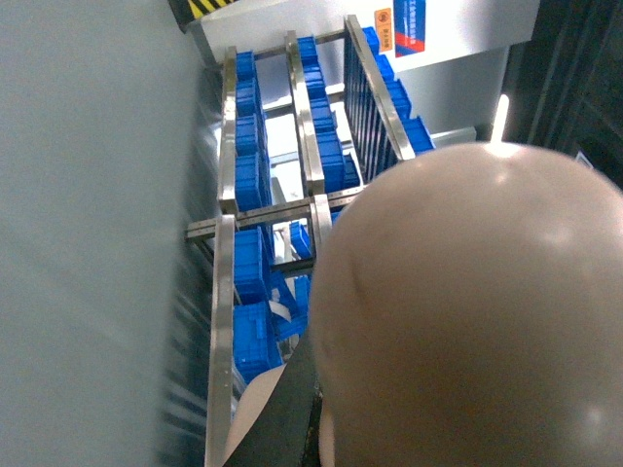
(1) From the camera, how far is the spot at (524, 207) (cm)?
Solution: Roughly 5.9 cm
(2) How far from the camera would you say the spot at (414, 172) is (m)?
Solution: Roughly 0.070 m
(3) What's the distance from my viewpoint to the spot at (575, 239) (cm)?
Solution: Roughly 5.6 cm
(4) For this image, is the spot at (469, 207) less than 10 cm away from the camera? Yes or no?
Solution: Yes
